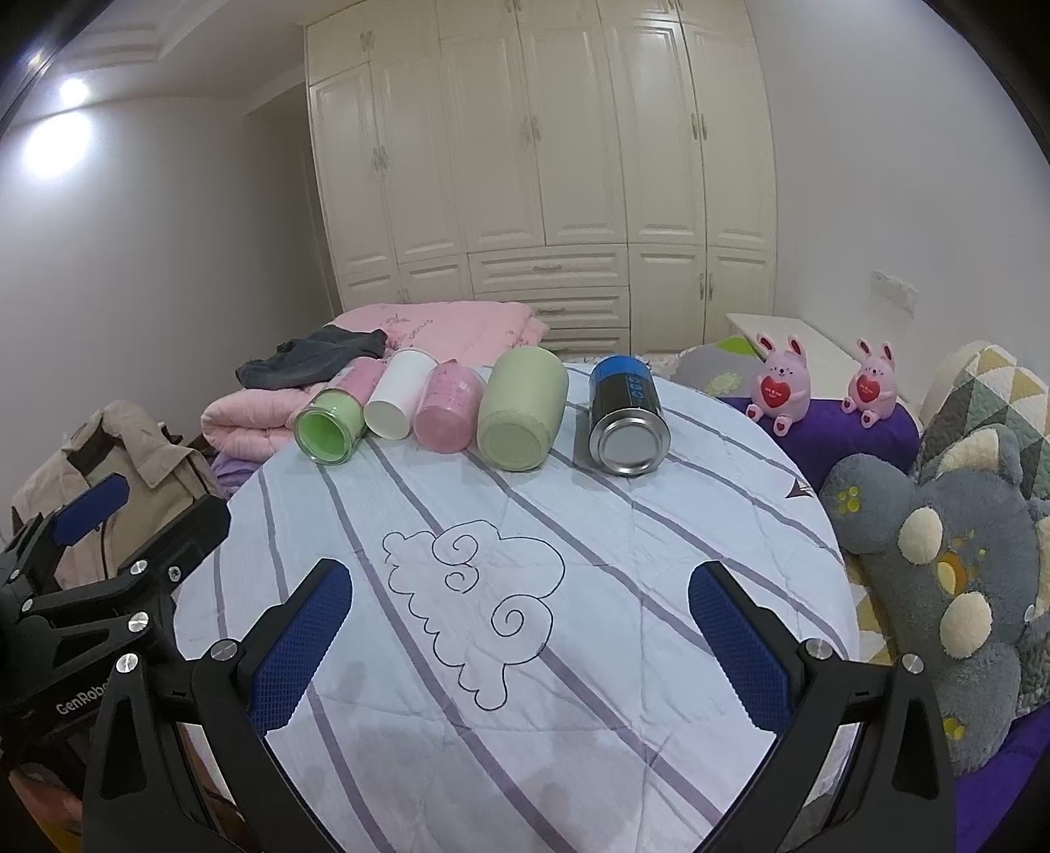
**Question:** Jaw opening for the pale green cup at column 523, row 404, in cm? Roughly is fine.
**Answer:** 7 cm

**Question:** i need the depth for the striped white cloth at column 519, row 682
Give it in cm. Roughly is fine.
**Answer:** 19 cm

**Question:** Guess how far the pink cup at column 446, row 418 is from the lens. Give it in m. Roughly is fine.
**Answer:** 0.36 m

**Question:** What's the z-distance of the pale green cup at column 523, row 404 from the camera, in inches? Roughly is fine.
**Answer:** 13 in

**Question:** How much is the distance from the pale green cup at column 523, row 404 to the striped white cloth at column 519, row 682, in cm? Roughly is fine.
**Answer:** 21 cm

